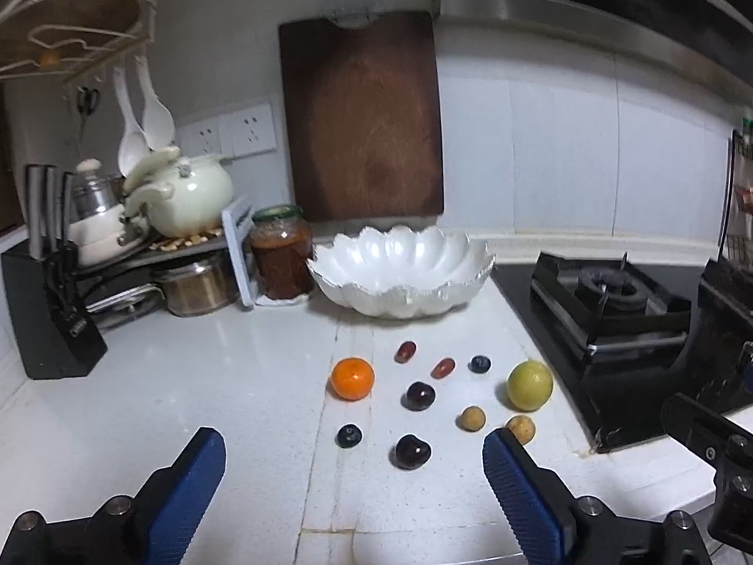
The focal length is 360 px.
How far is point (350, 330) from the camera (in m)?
0.49
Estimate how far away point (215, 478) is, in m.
0.10
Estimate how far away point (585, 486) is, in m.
0.24
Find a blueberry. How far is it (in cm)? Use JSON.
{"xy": [349, 436], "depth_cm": 31.7}
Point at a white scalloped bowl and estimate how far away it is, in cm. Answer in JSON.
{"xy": [405, 274], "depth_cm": 62.6}
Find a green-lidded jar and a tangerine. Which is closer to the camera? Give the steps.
Green-lidded jar: pixel (280, 236), depth ≈ 54.2 cm
Tangerine: pixel (352, 375), depth ≈ 36.1 cm
Depths: 36.1 < 54.2
Answer: tangerine
